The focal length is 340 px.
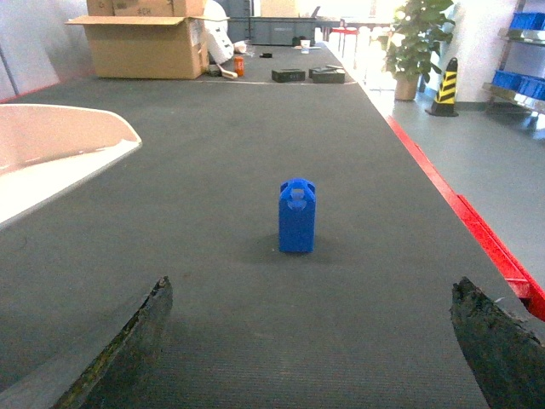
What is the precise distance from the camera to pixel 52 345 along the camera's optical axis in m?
0.329

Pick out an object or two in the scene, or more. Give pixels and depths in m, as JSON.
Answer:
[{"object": "red strip", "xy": [461, 214], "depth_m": 0.548}]

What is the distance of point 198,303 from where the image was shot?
14.77 inches

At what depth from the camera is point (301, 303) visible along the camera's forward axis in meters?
0.376

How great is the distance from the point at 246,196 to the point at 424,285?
1.042 feet

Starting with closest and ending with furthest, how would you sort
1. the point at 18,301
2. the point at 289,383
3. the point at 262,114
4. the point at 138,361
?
1. the point at 138,361
2. the point at 289,383
3. the point at 18,301
4. the point at 262,114

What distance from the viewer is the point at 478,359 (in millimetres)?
88

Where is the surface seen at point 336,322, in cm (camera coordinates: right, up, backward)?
(6.0, -11.8, -35.4)

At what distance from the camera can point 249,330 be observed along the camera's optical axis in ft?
1.133

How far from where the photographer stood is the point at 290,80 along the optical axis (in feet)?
5.012

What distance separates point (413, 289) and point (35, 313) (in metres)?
0.423

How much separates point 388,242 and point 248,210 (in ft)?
0.727

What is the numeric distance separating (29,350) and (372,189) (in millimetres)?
539

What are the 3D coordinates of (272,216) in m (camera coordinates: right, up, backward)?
(-0.010, -0.011, -0.531)

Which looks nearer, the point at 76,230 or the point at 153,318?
the point at 153,318

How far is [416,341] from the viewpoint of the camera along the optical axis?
0.335m

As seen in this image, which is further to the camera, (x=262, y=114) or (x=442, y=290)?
(x=262, y=114)

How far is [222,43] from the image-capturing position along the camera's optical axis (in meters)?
1.992
